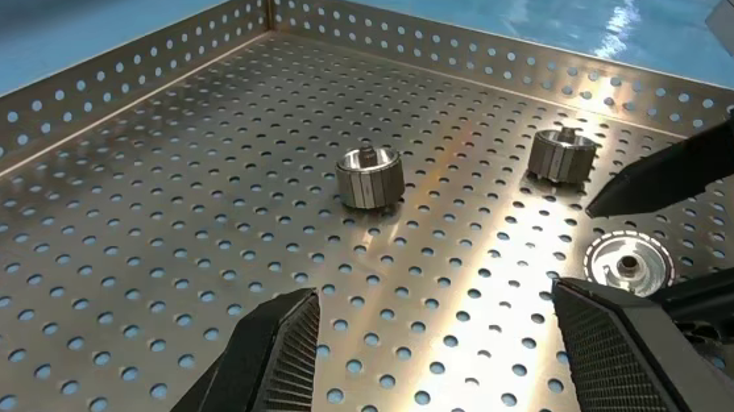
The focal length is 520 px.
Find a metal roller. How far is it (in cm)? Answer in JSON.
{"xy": [562, 158], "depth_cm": 29.0}
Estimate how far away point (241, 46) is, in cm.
42.5
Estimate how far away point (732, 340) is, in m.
0.191
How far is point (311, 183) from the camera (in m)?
0.288
